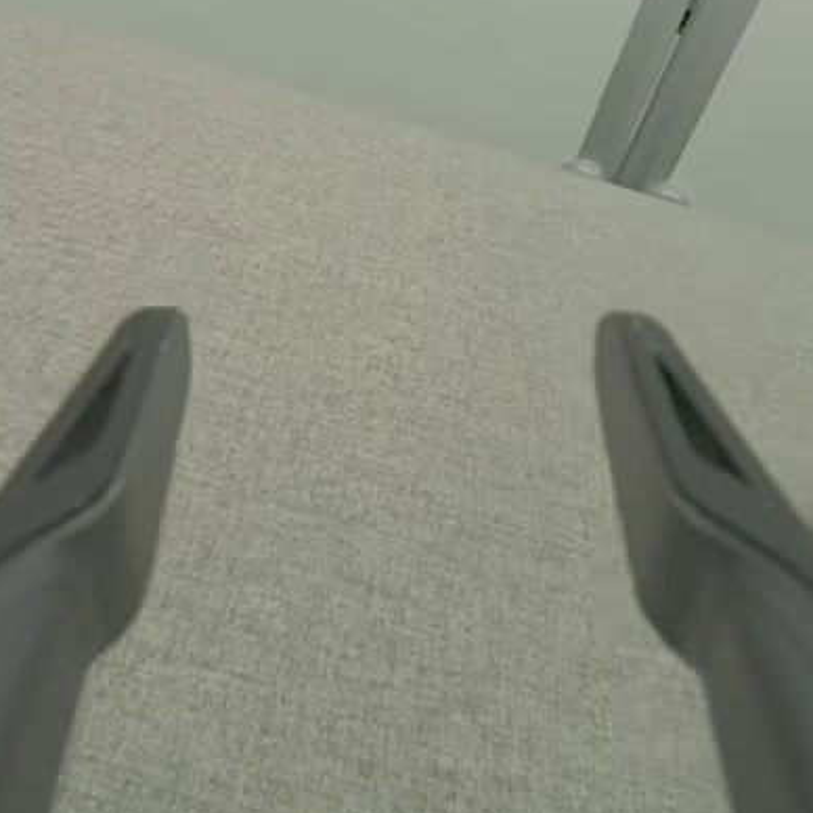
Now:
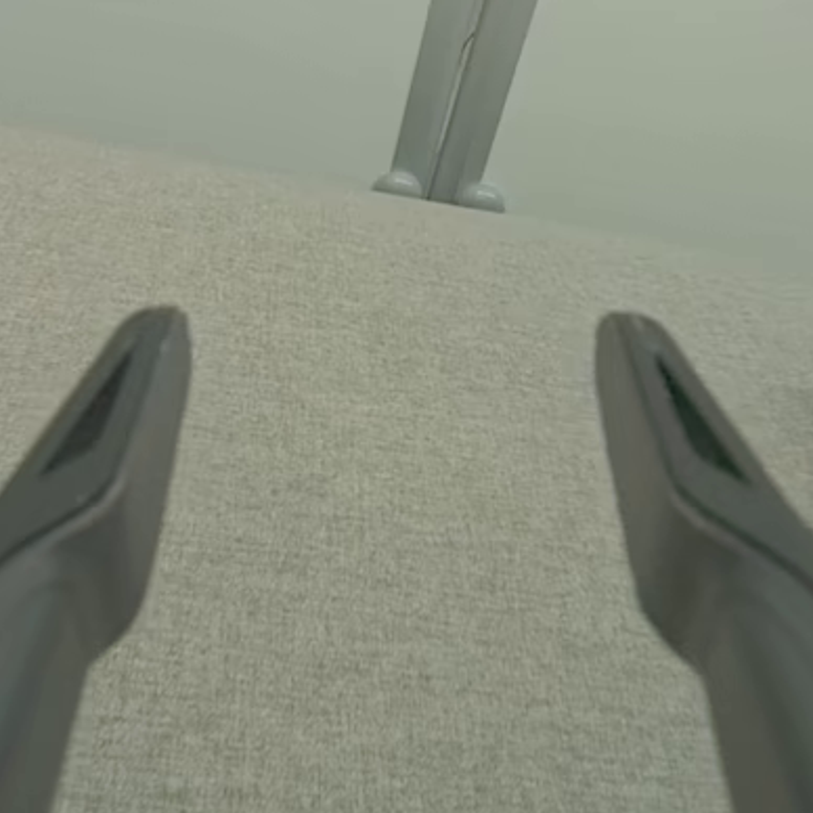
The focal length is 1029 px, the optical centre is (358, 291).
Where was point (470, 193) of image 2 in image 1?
[657, 186]
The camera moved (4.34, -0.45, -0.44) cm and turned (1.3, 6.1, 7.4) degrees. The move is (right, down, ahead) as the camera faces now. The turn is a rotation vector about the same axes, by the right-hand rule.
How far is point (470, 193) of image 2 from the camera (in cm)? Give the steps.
Match in image 1: (657, 186)
Lens distortion: small
Corrected for the turn = (657, 186) rotated by (-1.3, -6.1, -7.4) degrees = (527, 182)
Disparity in x = 527 - 470 = 57 px
Pixels from centre = 527 - 358 = 169 px
Depth = (focal length * move right - pixels from centre * move ahead) / disparity = (1029 * 4.34 - 169 * (-0.44)) / 57 = (4465.86 - (-74.36)) / 57 = 4540.22 / 57 = 79.7 cm
